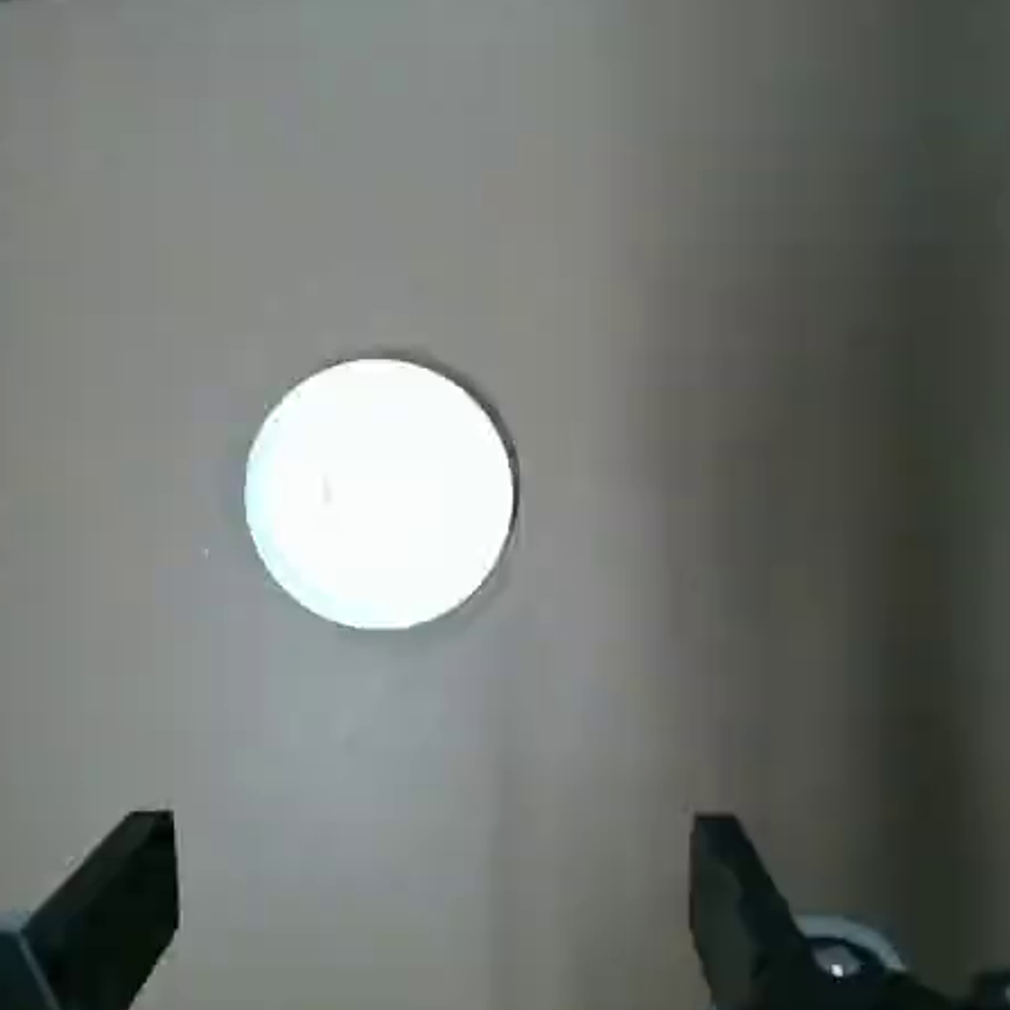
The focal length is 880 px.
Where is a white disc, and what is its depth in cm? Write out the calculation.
Position in the image: (378, 468)
Edge pixels: (245, 494), (514, 494)
Apparent size = 514 − 245 = 269 px
True size ≈ 18.9 cm
Distance = focal length × true size ÷ apparent size = 880 × 18.9 ÷ 269 = 61.8 cm
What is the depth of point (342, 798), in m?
0.643
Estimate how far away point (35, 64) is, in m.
0.601
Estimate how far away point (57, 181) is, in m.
0.608
